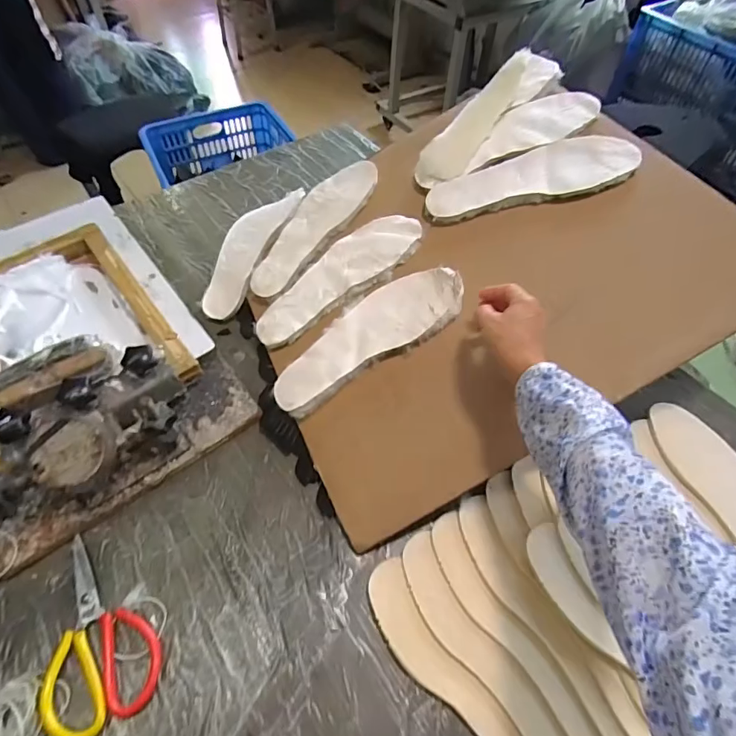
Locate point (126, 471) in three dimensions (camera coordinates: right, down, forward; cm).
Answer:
(-29.3, 12.6, 55.1)

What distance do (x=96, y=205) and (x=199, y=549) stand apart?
64.3cm

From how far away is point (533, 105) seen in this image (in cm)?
67.8

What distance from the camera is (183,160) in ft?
4.721

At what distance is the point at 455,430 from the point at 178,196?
70.8 cm

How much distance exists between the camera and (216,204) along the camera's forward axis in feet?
2.803

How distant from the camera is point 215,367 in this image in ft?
2.104

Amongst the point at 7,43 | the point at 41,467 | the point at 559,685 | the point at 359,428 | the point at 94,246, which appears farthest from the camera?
the point at 7,43

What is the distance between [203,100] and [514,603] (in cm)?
275.4

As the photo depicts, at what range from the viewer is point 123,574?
19.67 inches

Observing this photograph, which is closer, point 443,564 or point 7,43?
point 443,564

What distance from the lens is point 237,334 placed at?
2.283 feet

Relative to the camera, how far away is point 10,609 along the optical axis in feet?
1.576

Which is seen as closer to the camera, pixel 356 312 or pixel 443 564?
pixel 443 564

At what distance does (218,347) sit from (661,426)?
611 mm

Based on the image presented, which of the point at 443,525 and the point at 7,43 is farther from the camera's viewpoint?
the point at 7,43

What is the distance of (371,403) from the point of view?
0.580 m

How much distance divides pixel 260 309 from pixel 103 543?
1.177 ft

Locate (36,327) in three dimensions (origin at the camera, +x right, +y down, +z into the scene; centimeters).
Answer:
(-47.8, -5.9, 65.3)

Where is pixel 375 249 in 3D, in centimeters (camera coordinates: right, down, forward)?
(1.0, -16.9, 64.7)

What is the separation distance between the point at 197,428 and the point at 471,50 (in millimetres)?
2493

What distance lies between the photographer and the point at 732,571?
265 millimetres

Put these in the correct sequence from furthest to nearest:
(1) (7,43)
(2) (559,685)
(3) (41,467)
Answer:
(1) (7,43)
(2) (559,685)
(3) (41,467)
